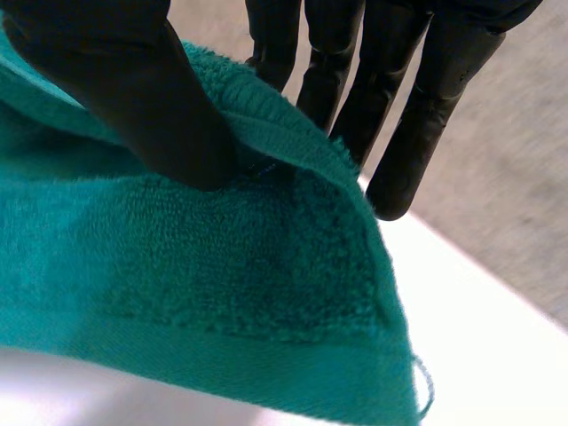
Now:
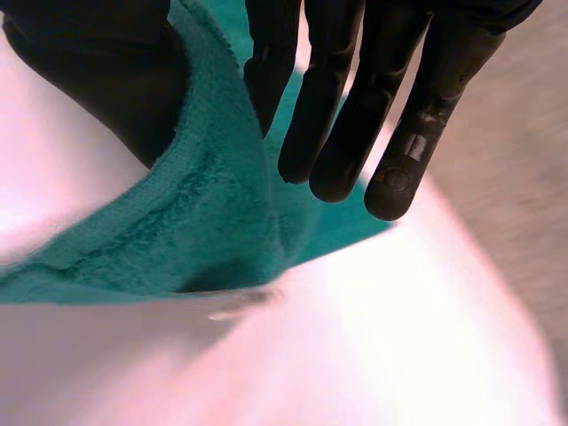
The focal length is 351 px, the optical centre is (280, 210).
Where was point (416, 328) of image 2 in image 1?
[459, 391]
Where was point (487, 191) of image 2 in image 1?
[486, 220]
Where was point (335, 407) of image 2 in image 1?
out of view
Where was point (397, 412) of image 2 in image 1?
out of view
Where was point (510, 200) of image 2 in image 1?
[511, 223]
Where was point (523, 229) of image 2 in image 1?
[534, 248]
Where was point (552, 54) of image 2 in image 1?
[500, 86]
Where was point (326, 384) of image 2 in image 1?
out of view
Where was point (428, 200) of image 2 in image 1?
[431, 244]
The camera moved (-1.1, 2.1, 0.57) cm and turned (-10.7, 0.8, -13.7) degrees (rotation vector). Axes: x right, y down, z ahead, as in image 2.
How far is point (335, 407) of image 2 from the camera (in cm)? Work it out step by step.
Same point in image 1: out of view, so can't triangulate
Estimated depth ≈ 23.2 cm
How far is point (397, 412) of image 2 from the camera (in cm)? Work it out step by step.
Same point in image 1: out of view, so can't triangulate
Estimated depth ≈ 26.7 cm
